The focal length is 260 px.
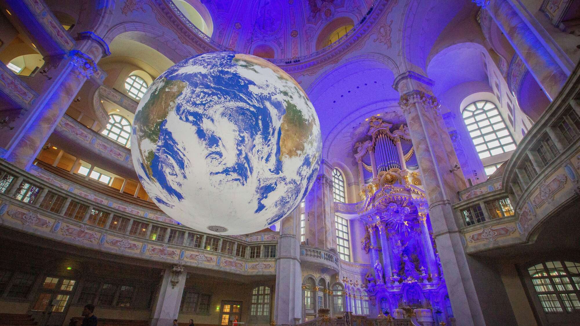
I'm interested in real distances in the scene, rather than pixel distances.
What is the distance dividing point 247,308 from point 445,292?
12.2 m

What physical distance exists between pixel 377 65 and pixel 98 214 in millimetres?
17205

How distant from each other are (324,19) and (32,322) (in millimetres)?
25208

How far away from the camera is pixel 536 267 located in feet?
30.3

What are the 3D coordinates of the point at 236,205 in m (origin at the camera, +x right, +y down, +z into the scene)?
(-0.69, 0.55, 3.39)

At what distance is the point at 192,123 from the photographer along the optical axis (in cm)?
320

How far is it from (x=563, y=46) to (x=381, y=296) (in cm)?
1755

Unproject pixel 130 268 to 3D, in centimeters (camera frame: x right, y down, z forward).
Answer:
(-773, 512, 1273)

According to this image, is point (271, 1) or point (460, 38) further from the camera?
point (271, 1)

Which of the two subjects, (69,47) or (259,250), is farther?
(259,250)

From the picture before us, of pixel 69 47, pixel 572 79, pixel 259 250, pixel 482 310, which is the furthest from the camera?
pixel 259 250

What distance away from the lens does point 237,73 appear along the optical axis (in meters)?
3.63

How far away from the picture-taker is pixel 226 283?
16141 millimetres

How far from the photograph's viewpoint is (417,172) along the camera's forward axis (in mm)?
20484

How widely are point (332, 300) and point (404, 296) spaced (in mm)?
5410

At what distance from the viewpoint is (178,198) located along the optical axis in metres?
3.43

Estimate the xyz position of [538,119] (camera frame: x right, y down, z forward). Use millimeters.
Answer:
(5414, -946, 5723)

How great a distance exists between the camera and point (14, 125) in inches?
359

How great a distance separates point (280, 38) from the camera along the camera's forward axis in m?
23.0

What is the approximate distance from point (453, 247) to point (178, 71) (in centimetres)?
1013

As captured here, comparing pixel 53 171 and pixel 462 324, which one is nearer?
pixel 462 324

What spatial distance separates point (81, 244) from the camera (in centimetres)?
986

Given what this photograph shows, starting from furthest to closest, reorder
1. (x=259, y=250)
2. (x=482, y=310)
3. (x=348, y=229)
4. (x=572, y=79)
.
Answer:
1. (x=348, y=229)
2. (x=259, y=250)
3. (x=482, y=310)
4. (x=572, y=79)
